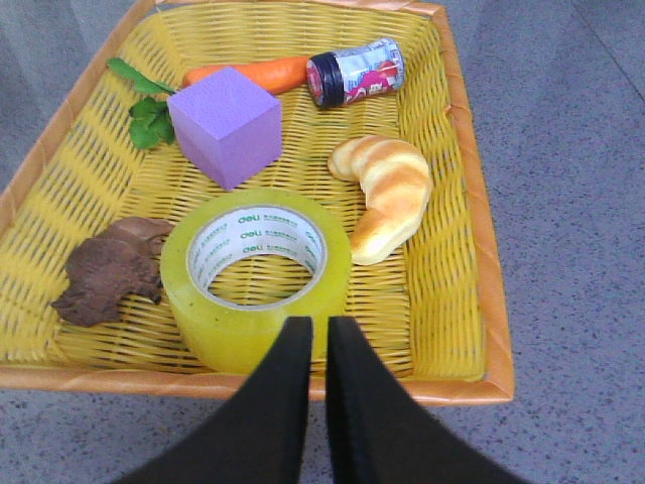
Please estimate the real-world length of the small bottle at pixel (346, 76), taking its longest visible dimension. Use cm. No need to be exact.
9 centimeters.
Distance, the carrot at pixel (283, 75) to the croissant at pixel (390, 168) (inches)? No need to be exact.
7 inches.
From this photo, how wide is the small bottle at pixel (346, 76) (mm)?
42 millimeters.
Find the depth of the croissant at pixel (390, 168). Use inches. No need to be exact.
13 inches.
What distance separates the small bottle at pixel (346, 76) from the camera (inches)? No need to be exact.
17 inches.
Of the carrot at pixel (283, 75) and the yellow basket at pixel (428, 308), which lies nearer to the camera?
The yellow basket.
